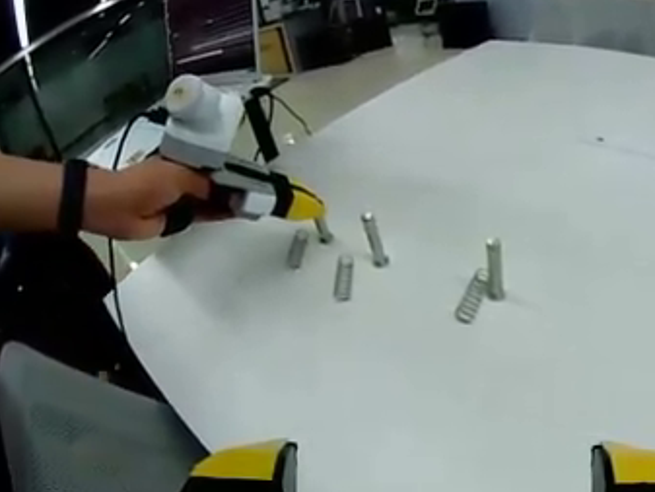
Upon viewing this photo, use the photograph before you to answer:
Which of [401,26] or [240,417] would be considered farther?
[401,26]

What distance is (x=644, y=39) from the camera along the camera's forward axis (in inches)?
34.50

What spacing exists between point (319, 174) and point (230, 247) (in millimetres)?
180

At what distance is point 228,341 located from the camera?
39.3 cm

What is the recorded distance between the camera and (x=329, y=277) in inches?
16.44

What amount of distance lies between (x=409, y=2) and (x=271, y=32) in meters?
1.842

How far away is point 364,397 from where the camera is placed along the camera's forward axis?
0.293m

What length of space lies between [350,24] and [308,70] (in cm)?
80.6

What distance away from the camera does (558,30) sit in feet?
3.329

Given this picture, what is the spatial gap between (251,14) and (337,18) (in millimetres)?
4901

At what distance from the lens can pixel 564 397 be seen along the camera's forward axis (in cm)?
23.1

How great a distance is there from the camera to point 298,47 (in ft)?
15.371

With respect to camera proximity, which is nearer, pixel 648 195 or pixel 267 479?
pixel 267 479

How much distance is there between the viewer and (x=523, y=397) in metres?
0.245

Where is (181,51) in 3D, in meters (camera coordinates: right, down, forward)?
(-0.313, -0.382, 0.728)

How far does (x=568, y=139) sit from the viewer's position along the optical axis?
1.625 ft

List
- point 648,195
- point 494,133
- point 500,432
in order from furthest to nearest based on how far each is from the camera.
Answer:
point 494,133, point 648,195, point 500,432

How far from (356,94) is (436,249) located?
11.189ft

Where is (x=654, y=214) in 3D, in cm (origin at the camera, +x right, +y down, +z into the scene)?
(33.3, -3.9, 32.8)

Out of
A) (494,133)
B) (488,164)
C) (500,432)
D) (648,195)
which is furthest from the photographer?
(494,133)

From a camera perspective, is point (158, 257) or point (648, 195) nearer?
point (648, 195)

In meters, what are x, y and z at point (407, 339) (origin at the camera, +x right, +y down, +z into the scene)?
(0.063, 0.075, 0.322)

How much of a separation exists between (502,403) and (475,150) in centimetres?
38.7
